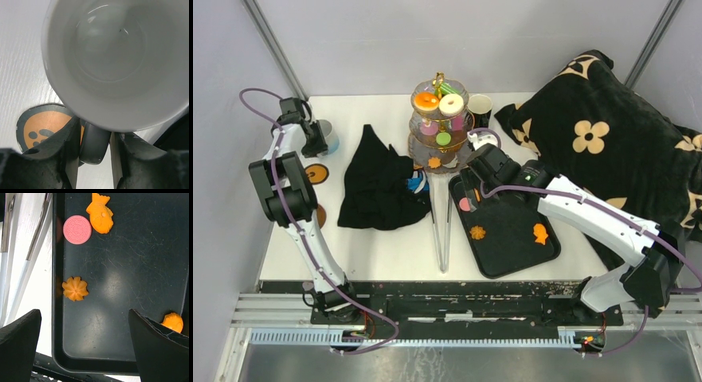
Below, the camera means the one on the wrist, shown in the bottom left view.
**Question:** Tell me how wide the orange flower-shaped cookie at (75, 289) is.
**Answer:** About 39 mm.

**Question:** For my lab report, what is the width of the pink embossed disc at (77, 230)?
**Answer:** About 45 mm.

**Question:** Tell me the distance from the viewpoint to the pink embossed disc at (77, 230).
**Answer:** About 302 mm.

